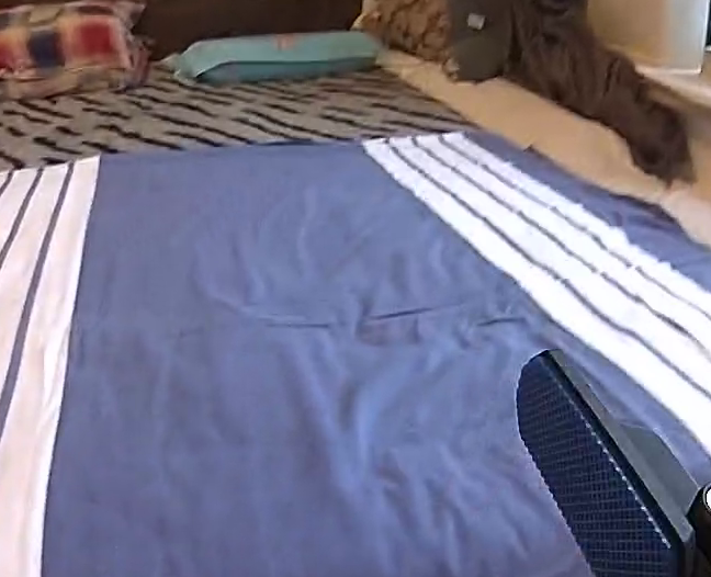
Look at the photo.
From the camera's viewpoint, the closer of point x=462, y=113 and point x=357, y=380 is point x=357, y=380.
Of point x=245, y=116 and point x=460, y=564, the one nearer the lens is point x=460, y=564.
From the camera's viewpoint, the farther of point x=600, y=342 and point x=466, y=14 is point x=466, y=14.
The camera's distance to point x=313, y=45 comes out to 6 ft.
